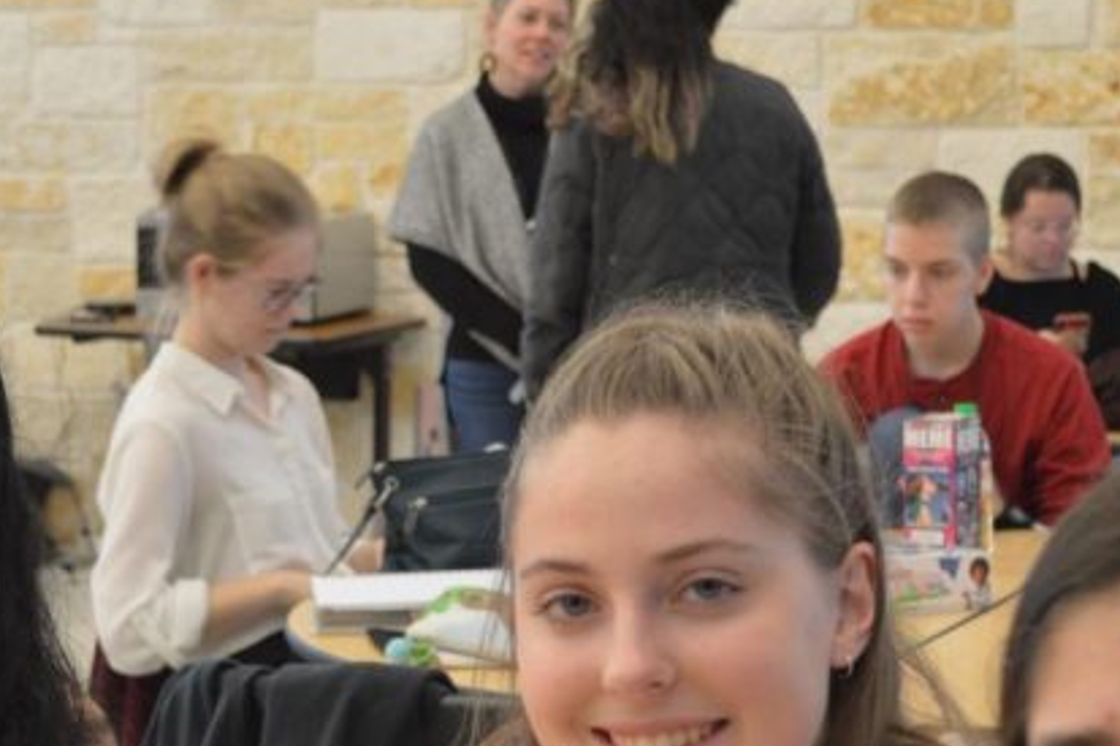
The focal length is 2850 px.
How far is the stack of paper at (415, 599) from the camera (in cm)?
383.0
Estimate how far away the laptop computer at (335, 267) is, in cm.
853.9
